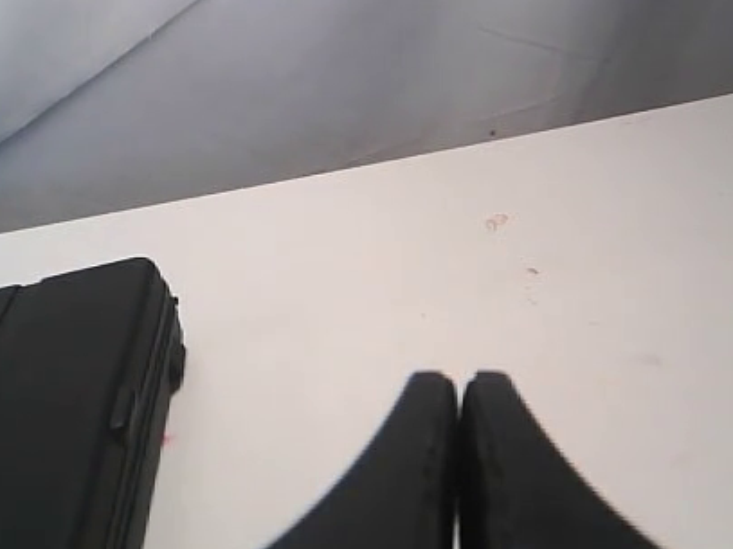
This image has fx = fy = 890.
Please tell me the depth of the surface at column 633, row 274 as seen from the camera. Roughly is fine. About 510 mm
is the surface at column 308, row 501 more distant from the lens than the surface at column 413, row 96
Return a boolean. False
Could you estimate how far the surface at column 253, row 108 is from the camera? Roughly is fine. About 994 mm
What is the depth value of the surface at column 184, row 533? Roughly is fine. About 417 mm
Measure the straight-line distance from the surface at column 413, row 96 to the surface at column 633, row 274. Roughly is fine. About 524 mm
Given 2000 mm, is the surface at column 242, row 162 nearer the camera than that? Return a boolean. True
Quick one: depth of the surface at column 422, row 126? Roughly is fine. About 1002 mm
